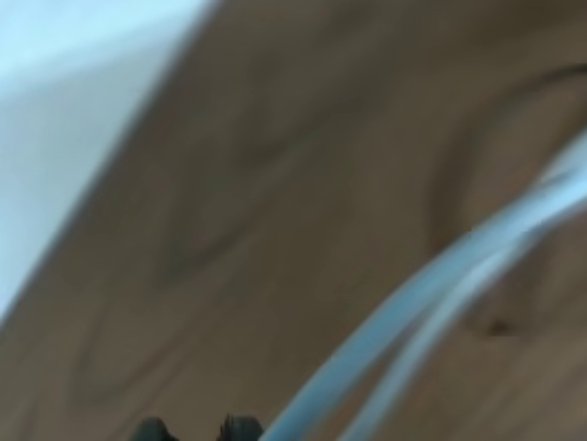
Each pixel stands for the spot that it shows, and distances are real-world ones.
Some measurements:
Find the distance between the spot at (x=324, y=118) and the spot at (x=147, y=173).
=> 0.132 m
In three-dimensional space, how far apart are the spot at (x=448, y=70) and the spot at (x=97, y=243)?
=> 0.261 m
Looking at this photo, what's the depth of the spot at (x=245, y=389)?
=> 0.427 m
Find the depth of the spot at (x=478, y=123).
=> 0.417 m
